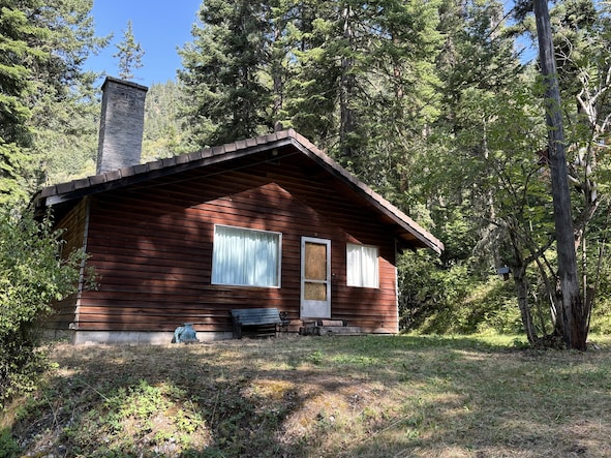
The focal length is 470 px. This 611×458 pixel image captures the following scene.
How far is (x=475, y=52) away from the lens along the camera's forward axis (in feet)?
63.7

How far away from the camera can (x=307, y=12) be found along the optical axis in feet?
69.8

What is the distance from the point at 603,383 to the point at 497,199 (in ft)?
13.0

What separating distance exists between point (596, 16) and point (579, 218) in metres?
13.1

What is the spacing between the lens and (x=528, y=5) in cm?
1989

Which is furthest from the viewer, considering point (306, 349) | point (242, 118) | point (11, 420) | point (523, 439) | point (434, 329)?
point (242, 118)

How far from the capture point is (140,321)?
31.9ft

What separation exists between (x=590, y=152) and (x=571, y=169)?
3.17 feet

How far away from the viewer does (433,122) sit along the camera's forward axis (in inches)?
769

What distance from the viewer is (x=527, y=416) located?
15.4ft

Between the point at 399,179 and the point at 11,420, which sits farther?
the point at 399,179

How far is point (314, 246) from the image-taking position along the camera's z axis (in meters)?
12.3

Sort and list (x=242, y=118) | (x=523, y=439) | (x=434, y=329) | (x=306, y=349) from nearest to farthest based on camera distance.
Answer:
(x=523, y=439) < (x=306, y=349) < (x=434, y=329) < (x=242, y=118)

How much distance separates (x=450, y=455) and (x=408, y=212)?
14.2 metres

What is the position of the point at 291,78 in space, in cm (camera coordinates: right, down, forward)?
(-68, -705, 2206)

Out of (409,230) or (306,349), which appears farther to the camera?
(409,230)

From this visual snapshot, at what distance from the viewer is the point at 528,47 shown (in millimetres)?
16454

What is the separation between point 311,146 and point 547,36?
17.6ft

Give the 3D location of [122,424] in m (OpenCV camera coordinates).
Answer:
(-1.70, 1.81, 4.38)

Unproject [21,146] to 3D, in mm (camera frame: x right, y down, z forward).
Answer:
(-11755, -3421, 19386)

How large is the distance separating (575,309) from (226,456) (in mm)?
7053

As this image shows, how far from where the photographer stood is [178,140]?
48.3 m
